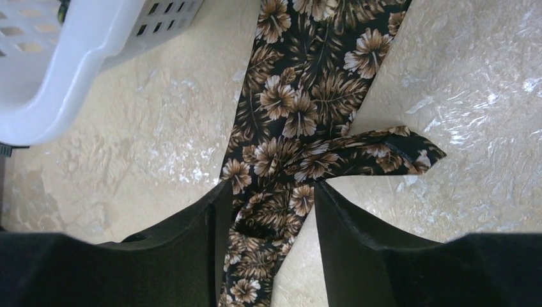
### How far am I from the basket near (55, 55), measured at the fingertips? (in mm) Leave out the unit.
104

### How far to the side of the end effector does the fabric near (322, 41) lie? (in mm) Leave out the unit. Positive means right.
26

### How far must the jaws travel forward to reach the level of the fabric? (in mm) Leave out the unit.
59

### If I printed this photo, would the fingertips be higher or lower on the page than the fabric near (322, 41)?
lower

